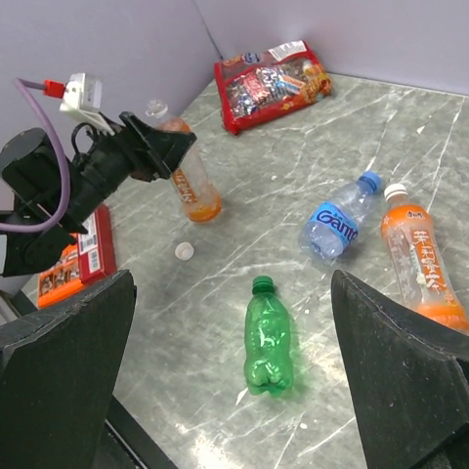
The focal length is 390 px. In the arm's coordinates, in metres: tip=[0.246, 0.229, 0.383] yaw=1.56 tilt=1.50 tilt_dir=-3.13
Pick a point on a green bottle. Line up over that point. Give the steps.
Green bottle: pixel (269, 337)
Going straight down, the gripper lands at: (356, 429)
Error right in the picture ≈ -0.083 m
Error up in the picture ≈ 0.100 m
Picture right, in the arm's axes = (cos(yaw), sin(yaw)) = (cos(1.56), sin(1.56)) = (0.011, 1.000)
Picture up, in the arm's axes = (-sin(yaw), cos(yaw)) = (-1.000, 0.011)
Move = error right · picture right + error up · picture up = -0.083 · (0.011, 1.000) + 0.100 · (-1.000, 0.011) = (-0.101, -0.082) m
Target = tip + move = (0.246, 0.229) + (-0.101, -0.082) = (0.145, 0.147) m
Distance to move = √((-0.101)² + (-0.082)²) = 0.130 m
Already lined up (within 0.02 m)? 0.130 ≥ 0.02, so no
